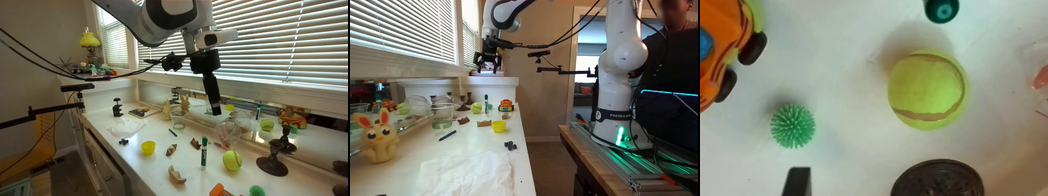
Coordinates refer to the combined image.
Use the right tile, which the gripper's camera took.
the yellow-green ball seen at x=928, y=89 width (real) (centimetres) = 6
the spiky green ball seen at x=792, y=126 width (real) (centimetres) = 4
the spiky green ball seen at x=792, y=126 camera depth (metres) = 0.39
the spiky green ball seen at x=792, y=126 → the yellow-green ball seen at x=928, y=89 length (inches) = 5
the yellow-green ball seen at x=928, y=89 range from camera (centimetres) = 33
